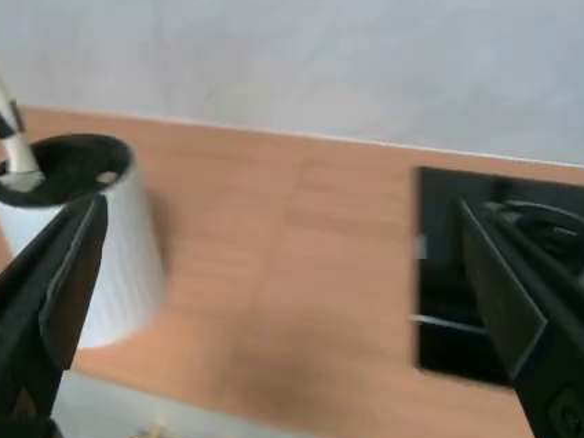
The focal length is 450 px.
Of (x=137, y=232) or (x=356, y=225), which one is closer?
(x=137, y=232)

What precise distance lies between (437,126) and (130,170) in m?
0.62

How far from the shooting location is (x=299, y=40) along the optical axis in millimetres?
814

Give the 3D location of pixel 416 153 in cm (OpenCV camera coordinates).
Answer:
(23.3, -12.4, 88.6)

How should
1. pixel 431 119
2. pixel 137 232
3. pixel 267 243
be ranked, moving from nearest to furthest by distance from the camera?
pixel 137 232 < pixel 267 243 < pixel 431 119

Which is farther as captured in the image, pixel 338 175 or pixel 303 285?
pixel 338 175

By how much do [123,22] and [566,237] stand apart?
0.84m

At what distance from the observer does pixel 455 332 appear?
0.55 m

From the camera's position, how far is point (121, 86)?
939mm

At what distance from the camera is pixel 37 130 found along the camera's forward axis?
0.91 metres

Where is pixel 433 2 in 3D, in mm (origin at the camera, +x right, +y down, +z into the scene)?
(221, -344, 741)

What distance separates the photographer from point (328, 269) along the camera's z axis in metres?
0.62

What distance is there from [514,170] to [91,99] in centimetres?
87.6

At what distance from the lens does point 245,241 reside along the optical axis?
655mm

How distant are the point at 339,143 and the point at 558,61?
373mm

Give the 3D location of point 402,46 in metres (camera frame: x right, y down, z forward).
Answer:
(0.186, -0.294, 0.791)

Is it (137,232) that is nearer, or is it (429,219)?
(137,232)

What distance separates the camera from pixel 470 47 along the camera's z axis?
77.4 cm

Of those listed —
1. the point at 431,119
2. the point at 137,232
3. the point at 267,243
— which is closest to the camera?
the point at 137,232

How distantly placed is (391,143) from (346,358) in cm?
52.1

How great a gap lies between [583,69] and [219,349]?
0.72 meters

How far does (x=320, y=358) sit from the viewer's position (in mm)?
504

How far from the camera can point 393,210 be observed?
737 millimetres
